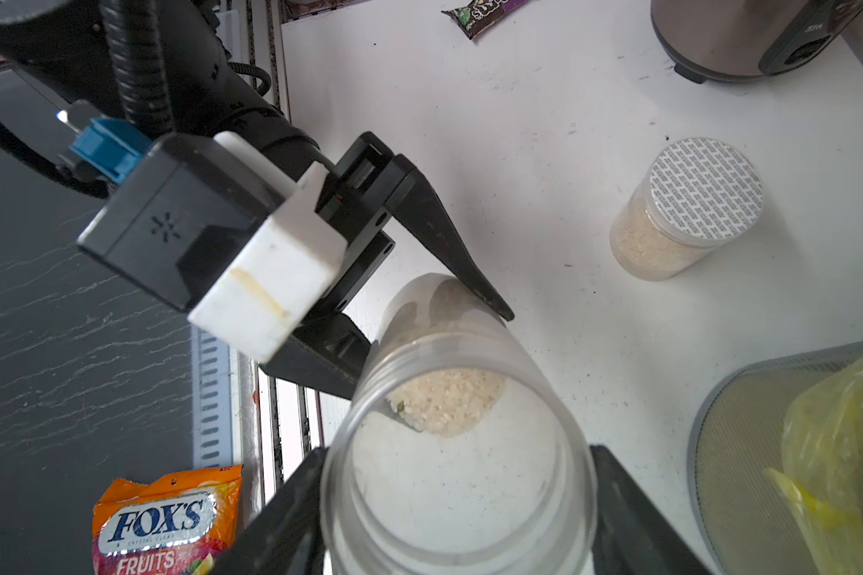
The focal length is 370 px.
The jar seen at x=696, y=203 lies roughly 11 inches from the fingertips.
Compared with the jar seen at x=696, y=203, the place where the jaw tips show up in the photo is lower.
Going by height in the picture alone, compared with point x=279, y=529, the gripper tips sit higher.
